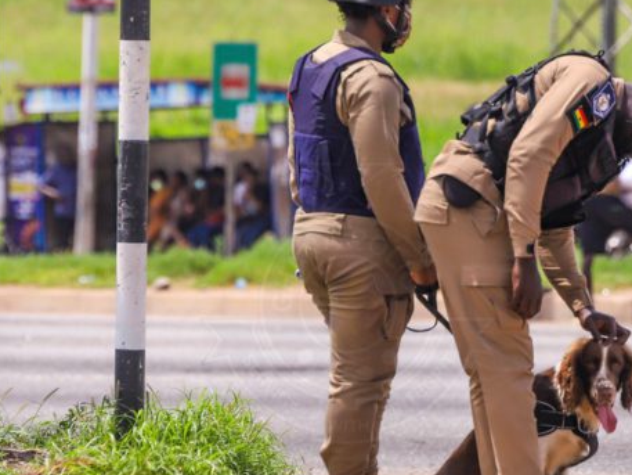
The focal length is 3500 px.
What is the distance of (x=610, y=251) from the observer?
41.9 m

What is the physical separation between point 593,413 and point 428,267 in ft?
2.69

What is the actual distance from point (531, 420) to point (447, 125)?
5184 centimetres

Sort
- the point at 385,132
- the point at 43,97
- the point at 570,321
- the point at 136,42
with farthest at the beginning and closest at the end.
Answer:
the point at 43,97
the point at 570,321
the point at 136,42
the point at 385,132

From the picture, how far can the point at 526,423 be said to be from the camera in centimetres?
1145

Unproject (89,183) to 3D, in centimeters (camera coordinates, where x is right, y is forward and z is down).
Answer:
(-280, 4324, -67)

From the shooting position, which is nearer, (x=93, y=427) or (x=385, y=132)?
(x=385, y=132)

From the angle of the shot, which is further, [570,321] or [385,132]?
[570,321]

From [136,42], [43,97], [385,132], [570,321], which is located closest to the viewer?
[385,132]

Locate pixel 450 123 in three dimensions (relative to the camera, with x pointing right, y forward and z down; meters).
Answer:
(2.44, 63.65, -2.07)

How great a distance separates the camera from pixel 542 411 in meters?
11.9

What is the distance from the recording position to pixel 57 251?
4767cm

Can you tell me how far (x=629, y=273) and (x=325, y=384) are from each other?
1379 cm

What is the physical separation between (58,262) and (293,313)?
2252 centimetres

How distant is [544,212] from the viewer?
38.0 ft

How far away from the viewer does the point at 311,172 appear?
38.3ft

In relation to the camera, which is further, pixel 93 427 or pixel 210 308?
pixel 210 308

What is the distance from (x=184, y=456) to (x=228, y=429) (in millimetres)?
532

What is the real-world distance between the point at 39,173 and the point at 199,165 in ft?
13.3

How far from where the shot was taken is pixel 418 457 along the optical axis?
17.0 meters

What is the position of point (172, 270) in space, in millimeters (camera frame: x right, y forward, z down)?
(-1508, 36679, 348)

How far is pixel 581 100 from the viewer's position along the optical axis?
36.4ft

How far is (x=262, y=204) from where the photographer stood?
46070mm
